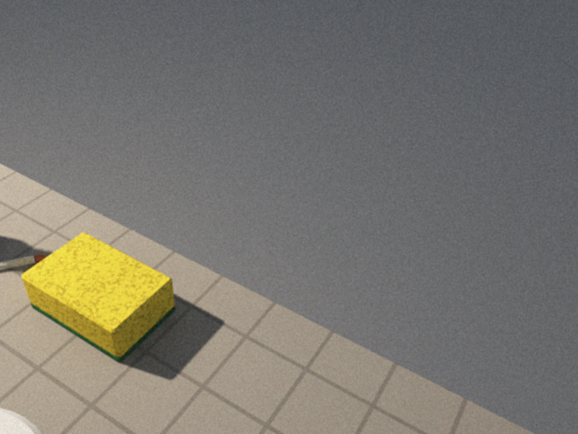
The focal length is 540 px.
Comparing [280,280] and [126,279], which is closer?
[126,279]

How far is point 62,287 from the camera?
1.456 ft

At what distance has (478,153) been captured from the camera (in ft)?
7.221

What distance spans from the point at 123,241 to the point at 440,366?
1.062 meters

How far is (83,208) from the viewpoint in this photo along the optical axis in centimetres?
58.7

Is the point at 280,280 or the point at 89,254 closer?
the point at 89,254

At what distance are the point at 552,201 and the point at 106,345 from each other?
1.899 metres

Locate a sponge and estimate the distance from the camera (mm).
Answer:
[100,295], 440 mm

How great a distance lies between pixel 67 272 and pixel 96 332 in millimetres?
64

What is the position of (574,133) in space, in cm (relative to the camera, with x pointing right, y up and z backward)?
(122.9, 35.8, -237.7)

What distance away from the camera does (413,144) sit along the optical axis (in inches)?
87.58

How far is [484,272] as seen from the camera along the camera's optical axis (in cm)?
166.7

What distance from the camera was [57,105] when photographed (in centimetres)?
229.8

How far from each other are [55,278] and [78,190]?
1.502m

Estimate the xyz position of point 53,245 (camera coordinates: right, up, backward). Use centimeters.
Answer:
(-23.5, -2.9, -53.9)

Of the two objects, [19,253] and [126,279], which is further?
[19,253]

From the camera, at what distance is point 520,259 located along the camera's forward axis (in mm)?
1721

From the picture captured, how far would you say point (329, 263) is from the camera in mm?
1650
